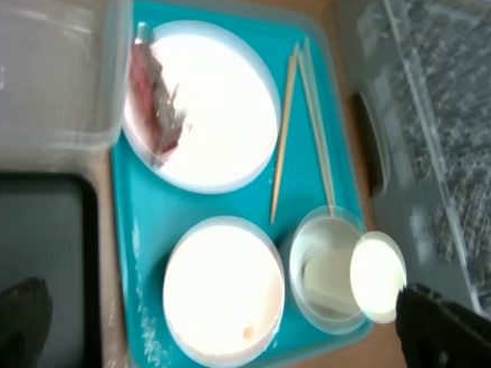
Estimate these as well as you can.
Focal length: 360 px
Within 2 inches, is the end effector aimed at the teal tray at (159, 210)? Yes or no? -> no
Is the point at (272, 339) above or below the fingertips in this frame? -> below
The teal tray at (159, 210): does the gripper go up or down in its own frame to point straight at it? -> down
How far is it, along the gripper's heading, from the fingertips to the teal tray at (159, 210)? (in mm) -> 239 millimeters
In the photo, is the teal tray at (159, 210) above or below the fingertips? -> above
